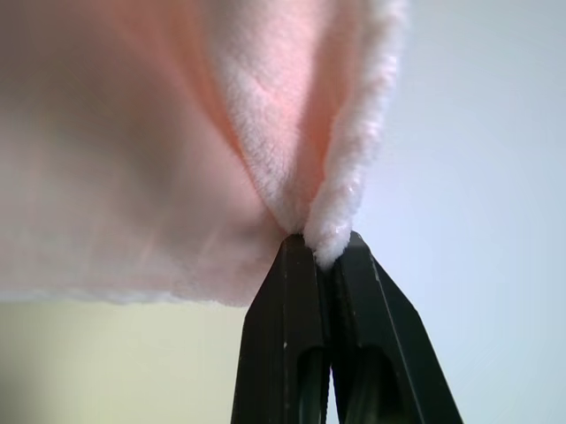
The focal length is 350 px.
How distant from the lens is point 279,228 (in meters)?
0.088

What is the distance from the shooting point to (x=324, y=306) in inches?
2.65

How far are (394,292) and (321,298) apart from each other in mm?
14

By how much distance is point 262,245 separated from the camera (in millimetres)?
97

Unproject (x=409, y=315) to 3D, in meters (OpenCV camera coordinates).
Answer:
(0.025, 0.019, 0.065)

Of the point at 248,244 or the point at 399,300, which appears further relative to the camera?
the point at 248,244

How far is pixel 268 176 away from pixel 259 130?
0.011 meters

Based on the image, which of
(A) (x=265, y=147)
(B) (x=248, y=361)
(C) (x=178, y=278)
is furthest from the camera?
(C) (x=178, y=278)

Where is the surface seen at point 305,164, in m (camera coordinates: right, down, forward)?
(0.006, -0.011, 0.081)

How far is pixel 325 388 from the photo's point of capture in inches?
2.57

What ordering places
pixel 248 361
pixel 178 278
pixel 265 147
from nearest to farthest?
pixel 248 361
pixel 265 147
pixel 178 278

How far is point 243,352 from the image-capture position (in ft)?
0.201

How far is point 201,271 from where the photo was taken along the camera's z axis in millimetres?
113

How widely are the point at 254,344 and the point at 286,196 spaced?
0.035 m

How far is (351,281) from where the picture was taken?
0.067 m

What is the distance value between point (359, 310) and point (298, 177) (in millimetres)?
33

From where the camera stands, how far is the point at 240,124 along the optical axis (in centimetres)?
7.9

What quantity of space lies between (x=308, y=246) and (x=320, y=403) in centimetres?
3.0

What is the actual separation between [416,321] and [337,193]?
0.098 feet

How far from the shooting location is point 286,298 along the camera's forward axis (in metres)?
0.065

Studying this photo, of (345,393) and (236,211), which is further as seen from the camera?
(236,211)

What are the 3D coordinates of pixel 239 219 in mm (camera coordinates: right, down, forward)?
(-11, 2, 96)

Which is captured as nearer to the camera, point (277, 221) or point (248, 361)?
point (248, 361)
